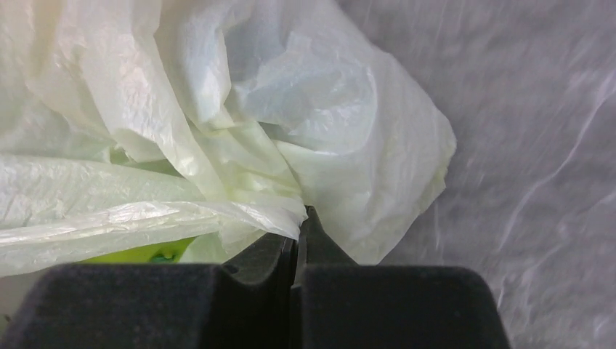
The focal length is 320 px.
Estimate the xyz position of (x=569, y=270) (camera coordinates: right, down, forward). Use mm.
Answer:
(145, 55, 177)

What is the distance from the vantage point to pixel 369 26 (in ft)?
0.591

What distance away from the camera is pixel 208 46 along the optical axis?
0.149 meters

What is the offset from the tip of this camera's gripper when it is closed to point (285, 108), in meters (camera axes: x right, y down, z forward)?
(-0.009, -0.051, 0.008)

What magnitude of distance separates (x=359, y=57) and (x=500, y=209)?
0.386 feet

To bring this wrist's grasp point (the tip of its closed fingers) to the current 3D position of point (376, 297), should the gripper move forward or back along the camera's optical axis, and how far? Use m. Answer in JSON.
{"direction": "back", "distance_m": 0.118}

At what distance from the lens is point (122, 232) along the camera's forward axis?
14.9 cm

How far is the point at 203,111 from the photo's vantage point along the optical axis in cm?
15.6

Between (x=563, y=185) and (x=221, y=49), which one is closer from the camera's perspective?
(x=221, y=49)

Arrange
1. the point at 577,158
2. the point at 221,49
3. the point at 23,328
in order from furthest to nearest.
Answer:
the point at 577,158, the point at 221,49, the point at 23,328

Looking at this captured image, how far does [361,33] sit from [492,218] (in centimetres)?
12.8

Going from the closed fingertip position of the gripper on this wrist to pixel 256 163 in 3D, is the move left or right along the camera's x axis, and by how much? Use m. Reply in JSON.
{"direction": "left", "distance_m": 0.022}

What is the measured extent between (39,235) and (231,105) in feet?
0.366

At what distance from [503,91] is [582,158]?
0.056 m

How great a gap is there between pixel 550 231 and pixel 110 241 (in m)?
0.233

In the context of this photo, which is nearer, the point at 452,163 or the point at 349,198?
the point at 349,198

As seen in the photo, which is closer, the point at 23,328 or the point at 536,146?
the point at 23,328

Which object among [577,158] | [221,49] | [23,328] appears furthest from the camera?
[577,158]

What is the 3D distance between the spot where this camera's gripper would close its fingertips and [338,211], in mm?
21

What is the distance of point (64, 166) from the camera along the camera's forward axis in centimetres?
17.9

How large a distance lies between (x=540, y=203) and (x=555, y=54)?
8.1 cm

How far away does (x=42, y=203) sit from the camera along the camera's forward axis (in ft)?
0.583

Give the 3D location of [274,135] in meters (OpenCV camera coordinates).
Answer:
(-0.020, -0.019, 0.161)

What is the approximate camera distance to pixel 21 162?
0.586 ft

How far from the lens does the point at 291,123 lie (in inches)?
6.29

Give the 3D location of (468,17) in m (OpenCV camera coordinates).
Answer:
(0.084, -0.085, 0.170)

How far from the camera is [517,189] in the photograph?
0.580 feet
